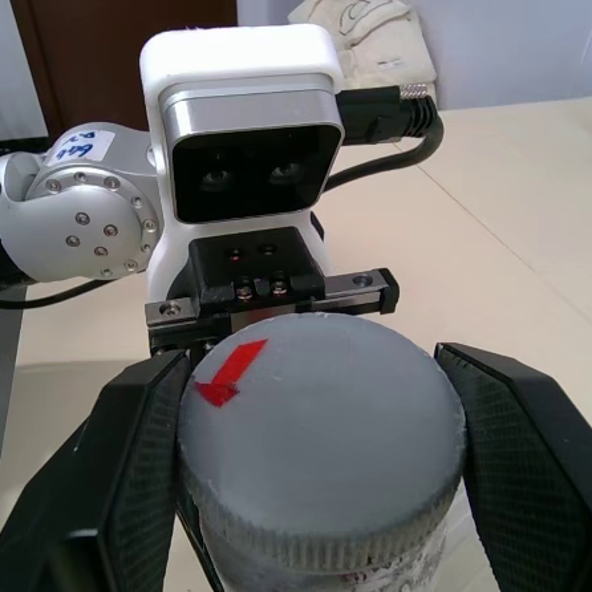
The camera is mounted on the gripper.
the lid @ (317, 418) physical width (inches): 1.8
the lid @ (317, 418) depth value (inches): 3.3
